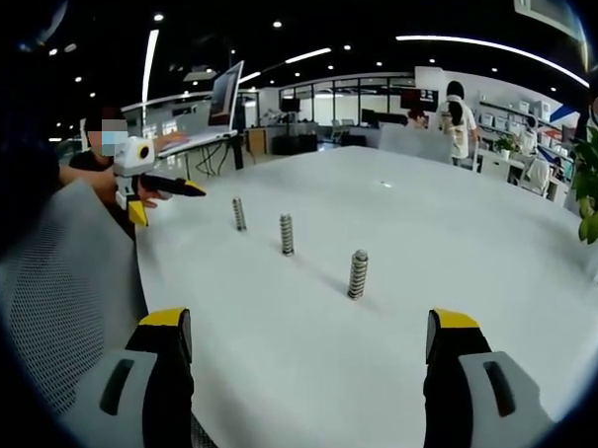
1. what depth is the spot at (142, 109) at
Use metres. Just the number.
3.96
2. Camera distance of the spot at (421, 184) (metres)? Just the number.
0.55
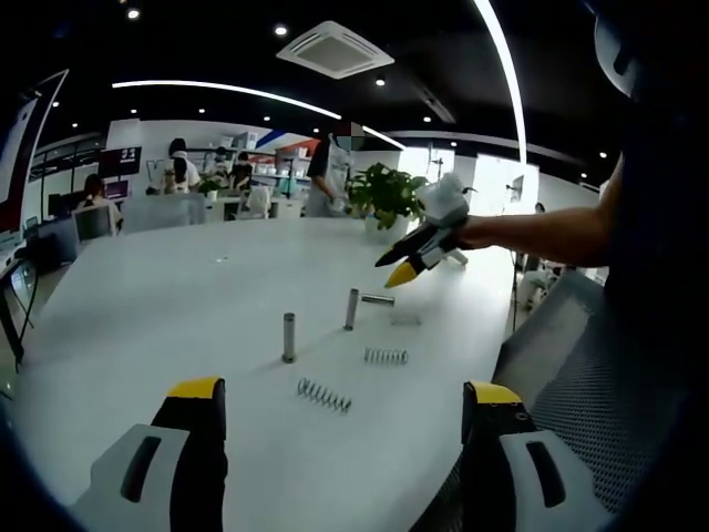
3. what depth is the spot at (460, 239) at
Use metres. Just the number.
0.34
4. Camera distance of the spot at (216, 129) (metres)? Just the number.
4.04
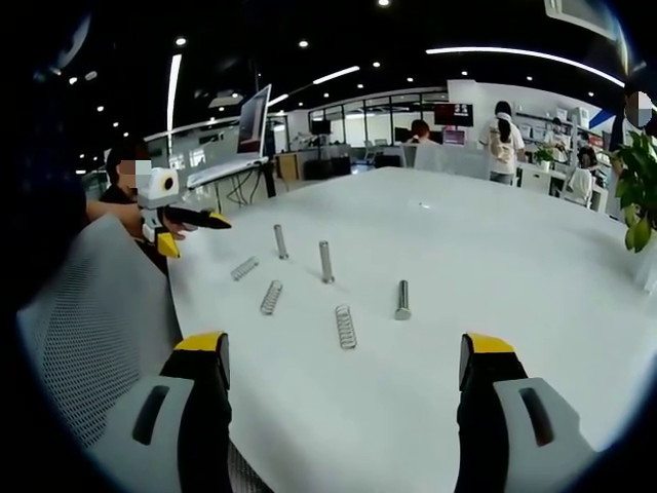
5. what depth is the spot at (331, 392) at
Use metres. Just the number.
0.15
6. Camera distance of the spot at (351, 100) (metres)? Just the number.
5.38
